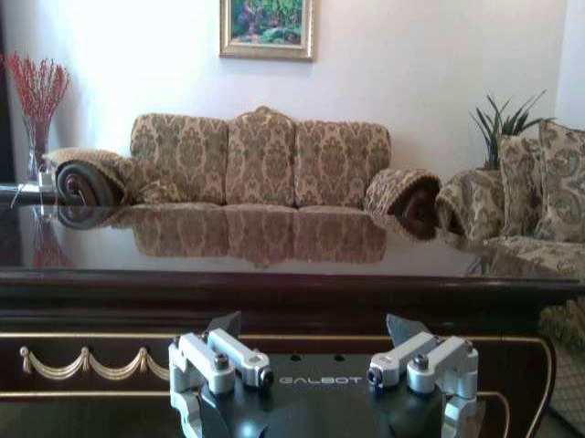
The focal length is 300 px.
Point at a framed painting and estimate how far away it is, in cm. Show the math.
Pixel: (272, 29)
Opposite edges: (220, 30), (313, 30)
Span in the image = 313 - 220 = 93 px
Real span ~ 79.1 cm
Distance = focal length * real span / span in the image = 300 * 79.1 / 93 = 255.2 cm
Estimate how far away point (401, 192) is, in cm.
173.6
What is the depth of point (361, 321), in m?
0.598
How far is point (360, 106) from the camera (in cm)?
263.7
